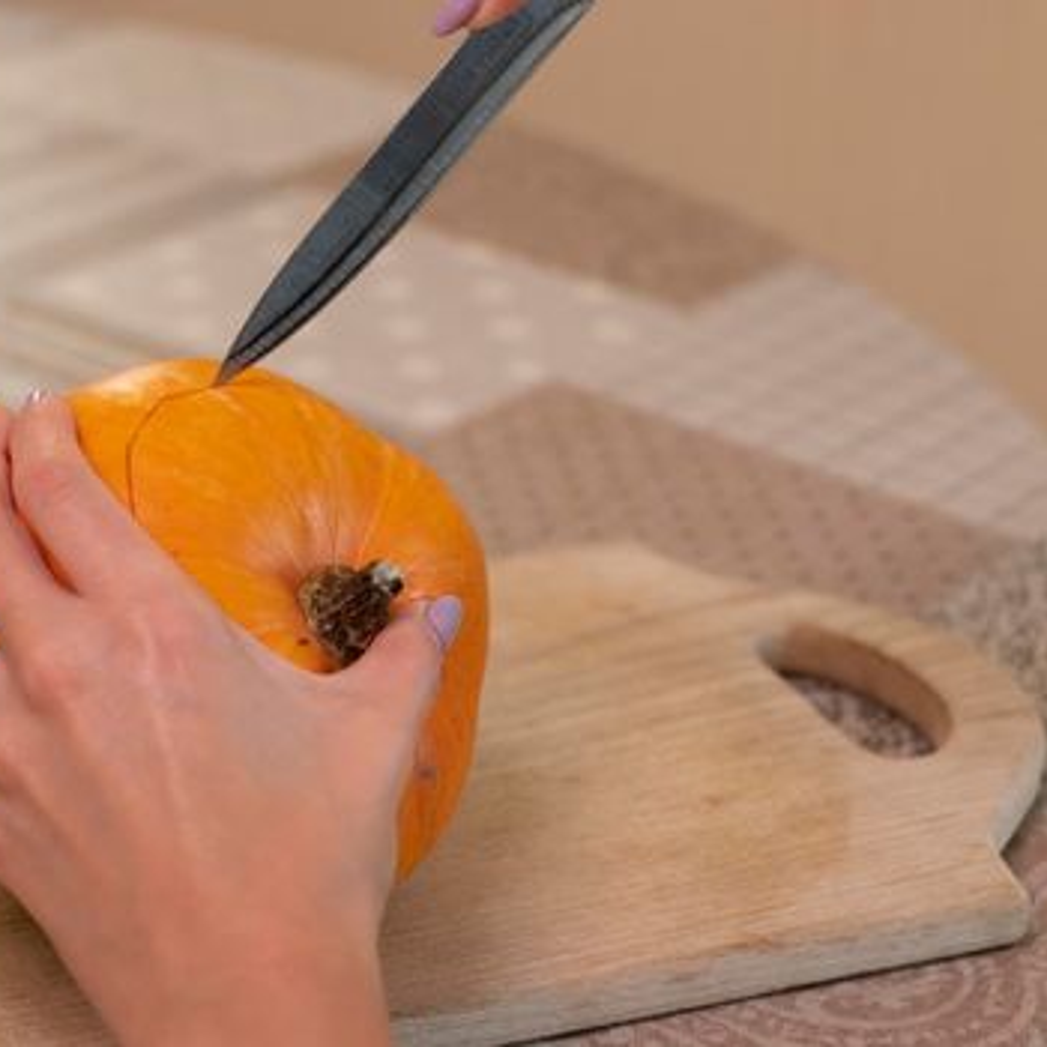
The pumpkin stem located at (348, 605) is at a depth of 3 feet.
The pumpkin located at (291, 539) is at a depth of 3 feet.
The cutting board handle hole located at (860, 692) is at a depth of 4 feet.
